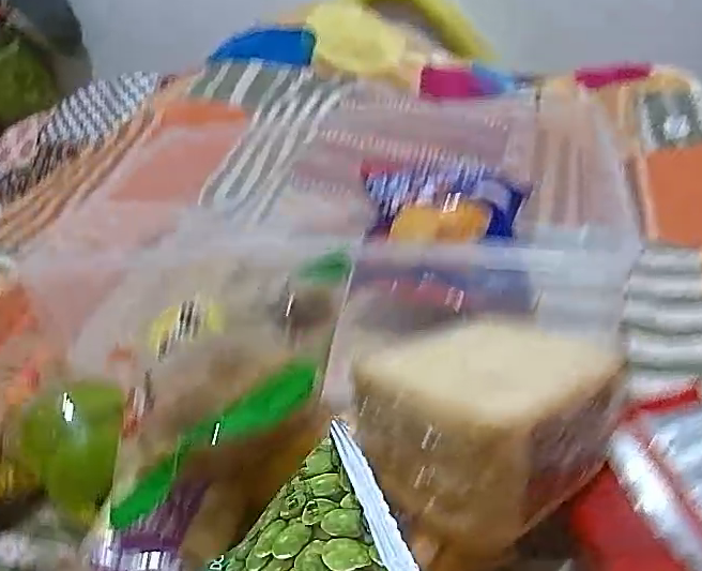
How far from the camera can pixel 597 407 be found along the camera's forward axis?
17.7 centimetres

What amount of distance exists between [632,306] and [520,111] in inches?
16.05

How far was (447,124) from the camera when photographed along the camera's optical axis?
0.629 m

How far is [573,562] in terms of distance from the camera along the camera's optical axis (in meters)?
0.185

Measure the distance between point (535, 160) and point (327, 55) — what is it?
34.7cm

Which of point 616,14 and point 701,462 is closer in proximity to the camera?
point 701,462

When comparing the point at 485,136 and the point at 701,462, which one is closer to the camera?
the point at 701,462

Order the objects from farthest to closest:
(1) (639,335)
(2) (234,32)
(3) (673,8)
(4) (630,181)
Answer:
(2) (234,32)
(3) (673,8)
(4) (630,181)
(1) (639,335)

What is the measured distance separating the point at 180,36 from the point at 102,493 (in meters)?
1.676

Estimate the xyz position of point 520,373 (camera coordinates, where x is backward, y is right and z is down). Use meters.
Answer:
(-0.174, 0.046, 0.022)

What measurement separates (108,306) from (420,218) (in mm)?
136

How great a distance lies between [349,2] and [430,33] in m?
0.203

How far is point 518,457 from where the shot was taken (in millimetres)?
149

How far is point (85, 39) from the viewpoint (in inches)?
67.26

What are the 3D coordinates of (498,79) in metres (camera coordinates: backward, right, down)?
(-0.833, 0.196, -0.277)

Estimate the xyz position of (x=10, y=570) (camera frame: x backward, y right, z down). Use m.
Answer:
(-0.208, -0.128, 0.103)

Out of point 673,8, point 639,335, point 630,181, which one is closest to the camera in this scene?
point 639,335

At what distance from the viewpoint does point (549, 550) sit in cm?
19.0

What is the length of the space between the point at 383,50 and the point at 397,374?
0.758m

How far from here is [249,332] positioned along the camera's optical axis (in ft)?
0.631

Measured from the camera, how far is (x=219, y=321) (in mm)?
205

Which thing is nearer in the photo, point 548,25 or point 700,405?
point 700,405

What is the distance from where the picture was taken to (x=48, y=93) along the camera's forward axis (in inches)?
67.49
